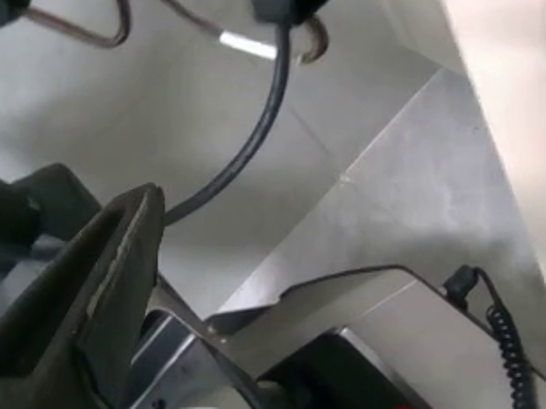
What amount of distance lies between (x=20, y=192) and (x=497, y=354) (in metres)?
0.517

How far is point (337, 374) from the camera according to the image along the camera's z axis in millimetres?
632

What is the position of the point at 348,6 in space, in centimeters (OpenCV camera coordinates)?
(11.3, -29.4, 85.4)

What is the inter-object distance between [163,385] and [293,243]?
55.3 centimetres

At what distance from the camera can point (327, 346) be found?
646 mm

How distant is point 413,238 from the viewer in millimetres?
903

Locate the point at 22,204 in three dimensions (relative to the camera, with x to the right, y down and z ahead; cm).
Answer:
(-24.2, 0.1, 59.4)

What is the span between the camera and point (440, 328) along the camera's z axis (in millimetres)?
612

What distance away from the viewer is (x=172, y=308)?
1.674 ft

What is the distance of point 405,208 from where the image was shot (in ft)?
3.069

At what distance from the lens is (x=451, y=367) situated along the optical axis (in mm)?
590

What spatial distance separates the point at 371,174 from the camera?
996mm

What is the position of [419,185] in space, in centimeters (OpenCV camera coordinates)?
(24.3, -3.2, 93.9)

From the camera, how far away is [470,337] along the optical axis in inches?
23.64
